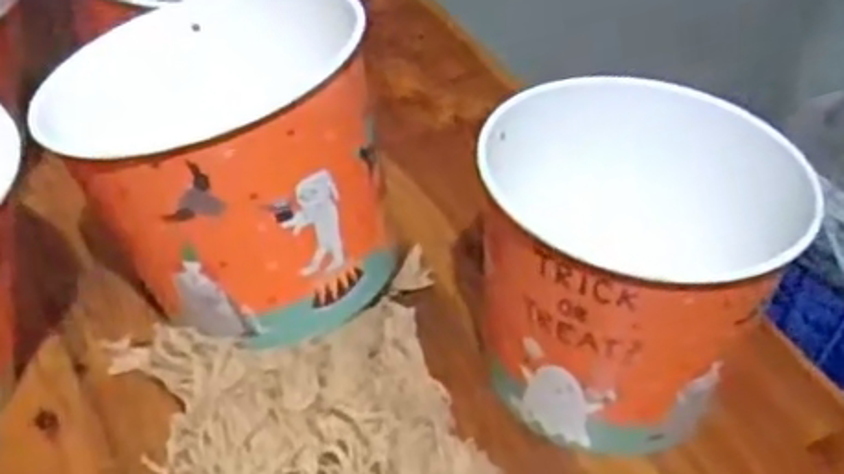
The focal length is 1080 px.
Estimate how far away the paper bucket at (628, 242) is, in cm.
55.7
